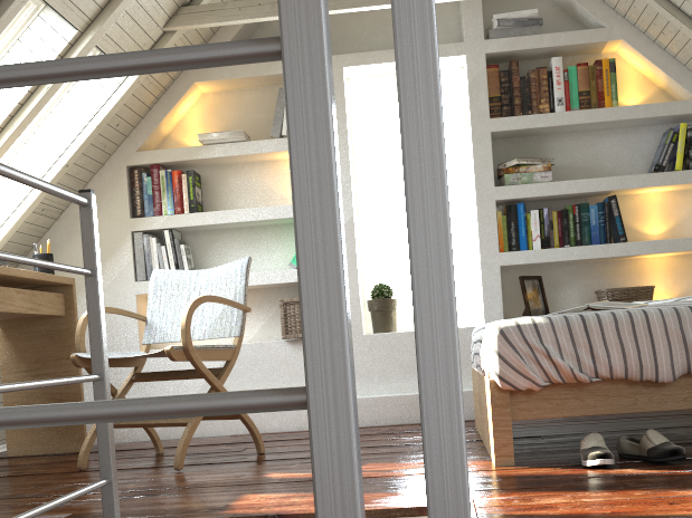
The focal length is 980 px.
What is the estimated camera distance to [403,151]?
75 cm

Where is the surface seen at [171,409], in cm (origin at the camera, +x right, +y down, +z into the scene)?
(-13, 11, 70)

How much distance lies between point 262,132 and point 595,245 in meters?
1.78

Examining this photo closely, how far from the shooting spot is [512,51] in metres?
4.93

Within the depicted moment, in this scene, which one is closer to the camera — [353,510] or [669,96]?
[353,510]

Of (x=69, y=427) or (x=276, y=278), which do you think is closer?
(x=69, y=427)

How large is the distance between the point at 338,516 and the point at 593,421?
372 centimetres

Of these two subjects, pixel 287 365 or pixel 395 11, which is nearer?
pixel 395 11

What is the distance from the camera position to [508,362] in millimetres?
2942

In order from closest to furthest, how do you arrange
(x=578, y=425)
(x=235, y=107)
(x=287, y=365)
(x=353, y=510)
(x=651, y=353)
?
1. (x=353, y=510)
2. (x=651, y=353)
3. (x=578, y=425)
4. (x=287, y=365)
5. (x=235, y=107)

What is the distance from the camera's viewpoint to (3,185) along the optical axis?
4.57 metres

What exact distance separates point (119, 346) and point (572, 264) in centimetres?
233

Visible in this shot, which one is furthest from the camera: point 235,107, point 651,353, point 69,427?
point 235,107

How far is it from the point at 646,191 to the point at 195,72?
2.32m

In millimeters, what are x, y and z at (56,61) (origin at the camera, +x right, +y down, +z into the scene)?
(-209, -141, 726)

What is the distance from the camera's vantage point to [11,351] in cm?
451

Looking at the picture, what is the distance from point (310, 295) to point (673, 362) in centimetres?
244

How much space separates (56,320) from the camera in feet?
14.8

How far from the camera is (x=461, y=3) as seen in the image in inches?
198

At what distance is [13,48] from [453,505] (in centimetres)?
364

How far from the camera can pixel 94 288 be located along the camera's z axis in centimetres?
235

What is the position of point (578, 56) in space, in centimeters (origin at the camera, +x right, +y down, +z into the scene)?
(117, -101, 508)

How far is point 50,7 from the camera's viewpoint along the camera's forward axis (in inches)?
144
